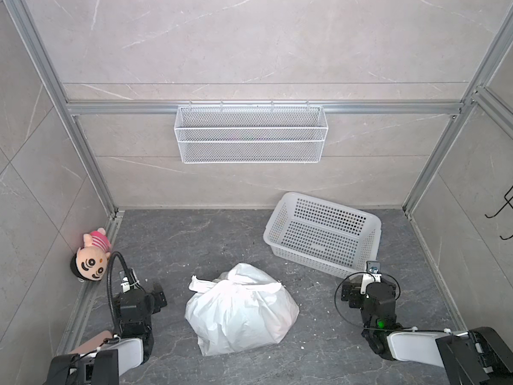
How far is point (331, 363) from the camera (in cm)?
85.9
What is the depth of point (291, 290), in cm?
100.6
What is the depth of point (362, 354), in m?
0.876
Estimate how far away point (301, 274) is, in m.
1.045
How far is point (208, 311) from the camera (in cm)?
73.8
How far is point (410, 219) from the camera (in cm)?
127.9
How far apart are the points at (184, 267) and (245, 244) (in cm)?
23.2
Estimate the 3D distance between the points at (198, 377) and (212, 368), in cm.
4.1
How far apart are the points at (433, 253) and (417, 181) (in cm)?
27.3
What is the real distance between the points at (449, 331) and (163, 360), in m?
0.692
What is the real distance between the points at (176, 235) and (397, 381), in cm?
82.8
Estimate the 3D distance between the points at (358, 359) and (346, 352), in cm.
3.6
